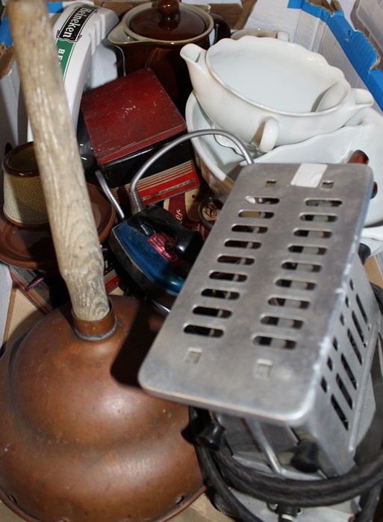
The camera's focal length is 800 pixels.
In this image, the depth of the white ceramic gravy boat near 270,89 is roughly 885 mm.
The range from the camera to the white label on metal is 617 mm.
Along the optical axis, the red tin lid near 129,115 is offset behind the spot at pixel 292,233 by 263 mm.
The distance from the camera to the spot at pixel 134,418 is 684 mm.
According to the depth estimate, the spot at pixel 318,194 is 603 mm from the camera.
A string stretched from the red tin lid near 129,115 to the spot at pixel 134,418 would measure 338 mm.
